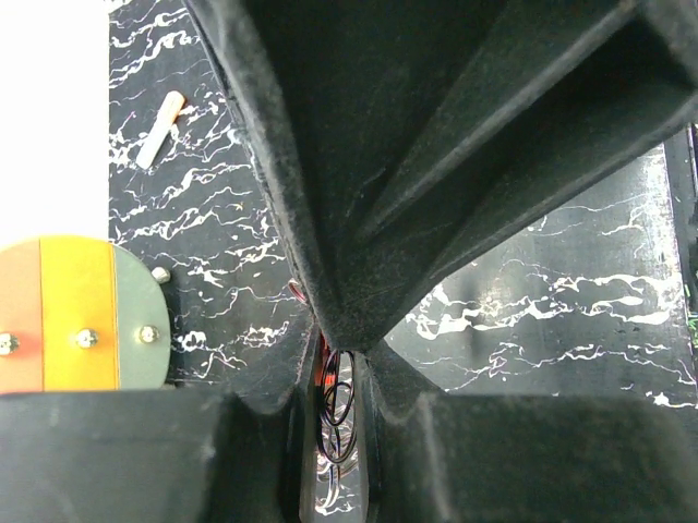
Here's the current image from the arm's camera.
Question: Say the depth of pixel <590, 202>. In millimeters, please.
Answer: 359 mm.

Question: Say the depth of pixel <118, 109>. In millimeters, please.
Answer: 666 mm.

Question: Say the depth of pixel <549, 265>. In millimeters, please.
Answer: 371 mm.

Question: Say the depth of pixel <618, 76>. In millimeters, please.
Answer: 62 mm.

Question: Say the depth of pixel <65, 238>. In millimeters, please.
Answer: 454 mm.

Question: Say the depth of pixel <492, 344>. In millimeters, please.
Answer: 388 mm.

